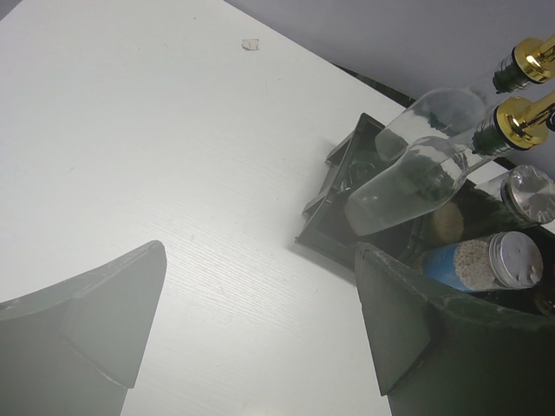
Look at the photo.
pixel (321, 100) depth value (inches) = 20.4
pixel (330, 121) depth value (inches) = 20.1
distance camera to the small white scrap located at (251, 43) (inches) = 20.1
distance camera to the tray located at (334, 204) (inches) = 15.1
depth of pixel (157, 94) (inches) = 17.3
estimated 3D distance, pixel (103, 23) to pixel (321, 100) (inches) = 12.6
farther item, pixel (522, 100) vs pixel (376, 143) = pixel (376, 143)
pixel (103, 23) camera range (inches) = 17.7
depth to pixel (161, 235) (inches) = 15.3
